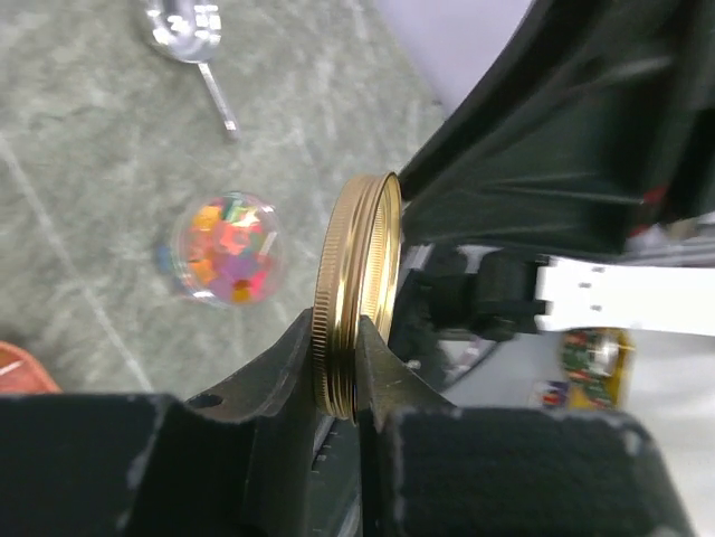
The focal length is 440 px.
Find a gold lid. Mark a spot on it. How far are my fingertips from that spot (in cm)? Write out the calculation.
Where the fingertips would meet: pixel (338, 323), depth ≈ 14.9 cm
Gold lid: pixel (355, 285), depth ≈ 11.6 cm
Forward = object depth - fingertip depth = 11.6 - 14.9 = -3.3 cm
Right of the fingertips ≈ 0.6 cm
Down from the fingertips ≈ -1.4 cm
Total distance = √(forward² + right² + down²) = √((-3.3)² + 0.6² + (-1.4)²) = 3.6 cm
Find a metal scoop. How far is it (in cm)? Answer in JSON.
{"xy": [182, 28], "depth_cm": 35.1}
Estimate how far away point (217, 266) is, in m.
0.310
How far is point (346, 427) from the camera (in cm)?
43.1
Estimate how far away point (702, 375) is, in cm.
111.0
